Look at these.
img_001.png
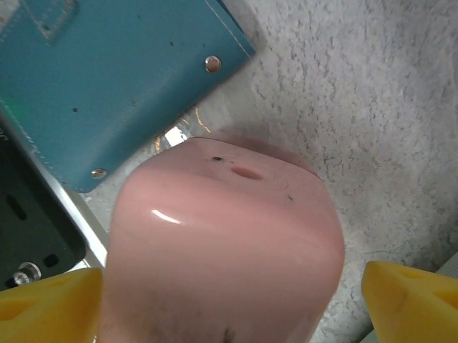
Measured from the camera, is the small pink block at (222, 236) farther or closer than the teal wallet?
Closer.
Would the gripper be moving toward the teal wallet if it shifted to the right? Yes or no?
No.
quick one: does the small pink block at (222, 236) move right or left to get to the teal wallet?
Left.
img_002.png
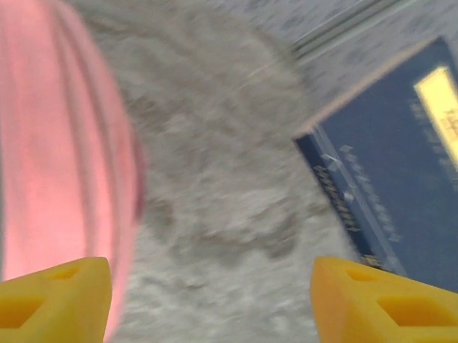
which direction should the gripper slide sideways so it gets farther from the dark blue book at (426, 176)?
Left.
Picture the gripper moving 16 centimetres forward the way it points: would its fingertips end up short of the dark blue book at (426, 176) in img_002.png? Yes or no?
No.
